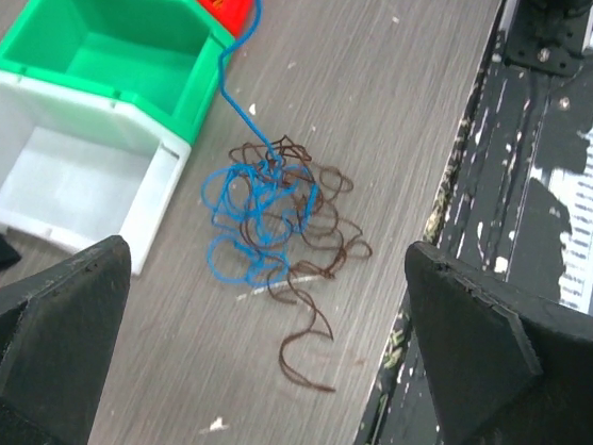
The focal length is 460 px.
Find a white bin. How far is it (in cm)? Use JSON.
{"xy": [52, 163], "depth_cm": 43.7}
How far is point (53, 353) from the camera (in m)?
0.10
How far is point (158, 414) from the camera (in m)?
0.35
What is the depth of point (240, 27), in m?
0.46
